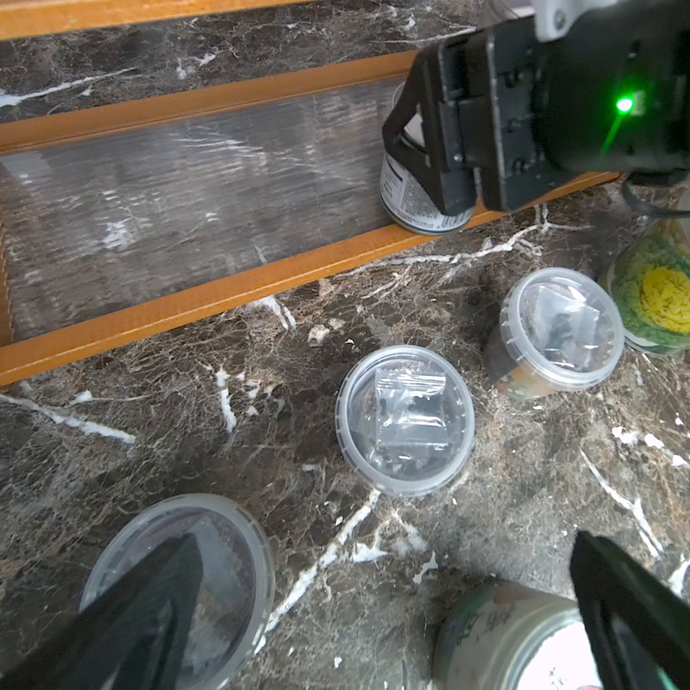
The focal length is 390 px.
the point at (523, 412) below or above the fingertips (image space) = above
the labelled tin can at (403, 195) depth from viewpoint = 26.4 centimetres
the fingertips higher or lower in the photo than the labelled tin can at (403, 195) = lower
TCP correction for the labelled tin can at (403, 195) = right 1.2 centimetres, up 4.8 centimetres
